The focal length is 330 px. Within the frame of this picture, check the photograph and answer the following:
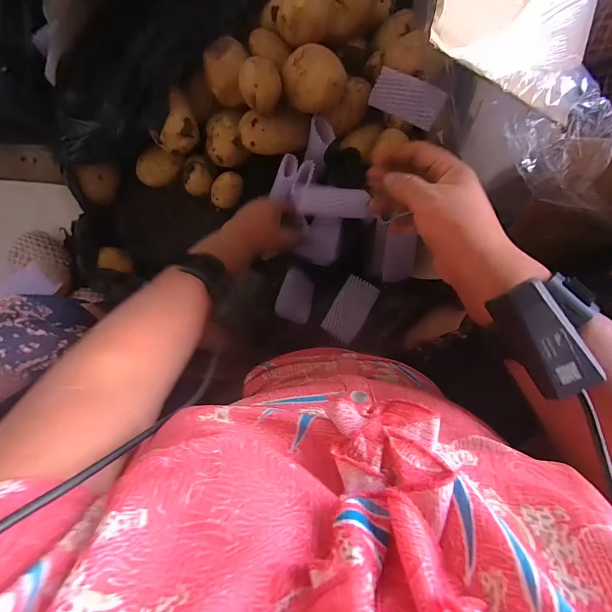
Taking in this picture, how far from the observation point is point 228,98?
20.78 inches

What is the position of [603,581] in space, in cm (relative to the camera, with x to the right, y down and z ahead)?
(12.2, 11.3, 13.7)

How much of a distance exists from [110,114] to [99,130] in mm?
32

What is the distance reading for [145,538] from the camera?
0.141m

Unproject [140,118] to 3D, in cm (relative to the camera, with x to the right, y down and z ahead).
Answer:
(-26.3, -29.8, 53.2)

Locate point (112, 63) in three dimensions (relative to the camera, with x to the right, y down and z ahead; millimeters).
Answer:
(-281, -351, 485)

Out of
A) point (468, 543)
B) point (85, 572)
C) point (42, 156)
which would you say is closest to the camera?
point (85, 572)

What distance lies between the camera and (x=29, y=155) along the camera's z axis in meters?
0.655

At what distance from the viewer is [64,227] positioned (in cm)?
65.0

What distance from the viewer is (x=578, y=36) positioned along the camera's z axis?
245 mm

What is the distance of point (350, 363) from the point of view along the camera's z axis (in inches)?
12.87

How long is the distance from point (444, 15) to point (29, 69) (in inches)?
25.03

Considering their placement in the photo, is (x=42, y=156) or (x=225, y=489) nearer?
(x=225, y=489)

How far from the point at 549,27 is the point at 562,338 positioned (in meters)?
0.239

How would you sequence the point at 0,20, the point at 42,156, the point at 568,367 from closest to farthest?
1. the point at 568,367
2. the point at 0,20
3. the point at 42,156

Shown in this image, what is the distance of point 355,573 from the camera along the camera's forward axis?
12.6cm

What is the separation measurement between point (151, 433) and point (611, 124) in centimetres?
38.8

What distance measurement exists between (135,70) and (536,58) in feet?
1.661

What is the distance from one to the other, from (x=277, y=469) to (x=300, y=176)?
45.8 centimetres

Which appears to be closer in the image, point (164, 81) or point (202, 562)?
point (202, 562)

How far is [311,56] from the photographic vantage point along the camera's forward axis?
461mm

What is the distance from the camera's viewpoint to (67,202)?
642 millimetres

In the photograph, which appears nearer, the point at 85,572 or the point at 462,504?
the point at 85,572
